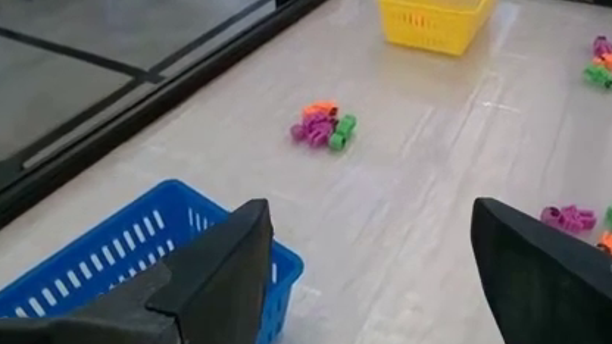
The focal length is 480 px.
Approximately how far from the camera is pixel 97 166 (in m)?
0.42

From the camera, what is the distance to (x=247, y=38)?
22.20 inches

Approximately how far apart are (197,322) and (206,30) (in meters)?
2.44

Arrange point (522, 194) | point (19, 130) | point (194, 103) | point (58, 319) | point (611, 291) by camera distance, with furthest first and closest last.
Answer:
point (19, 130)
point (194, 103)
point (522, 194)
point (611, 291)
point (58, 319)

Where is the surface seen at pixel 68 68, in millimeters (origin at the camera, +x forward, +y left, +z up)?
(2114, 1046, 460)

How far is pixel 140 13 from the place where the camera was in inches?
99.99

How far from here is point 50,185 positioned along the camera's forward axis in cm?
39.4

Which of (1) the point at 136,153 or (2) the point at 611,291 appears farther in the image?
(1) the point at 136,153

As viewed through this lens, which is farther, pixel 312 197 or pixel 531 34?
pixel 531 34

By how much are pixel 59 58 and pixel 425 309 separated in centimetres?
232.3

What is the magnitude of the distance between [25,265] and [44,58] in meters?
2.19

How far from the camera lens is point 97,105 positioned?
1880 millimetres

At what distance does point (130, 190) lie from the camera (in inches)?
15.55

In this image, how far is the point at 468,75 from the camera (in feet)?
1.65

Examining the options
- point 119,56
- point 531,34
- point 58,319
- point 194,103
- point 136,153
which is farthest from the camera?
point 119,56

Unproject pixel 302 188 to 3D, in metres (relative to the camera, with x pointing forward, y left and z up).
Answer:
(0.388, 0.002, -0.013)

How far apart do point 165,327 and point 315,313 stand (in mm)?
255

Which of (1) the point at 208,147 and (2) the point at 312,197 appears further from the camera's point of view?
(1) the point at 208,147

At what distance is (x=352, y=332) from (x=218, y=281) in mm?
236

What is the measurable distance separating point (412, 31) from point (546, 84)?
0.511 ft

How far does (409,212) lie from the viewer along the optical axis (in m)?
0.36

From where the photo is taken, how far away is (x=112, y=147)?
436 mm

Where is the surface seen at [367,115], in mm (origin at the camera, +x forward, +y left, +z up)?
(457, -59, 55)
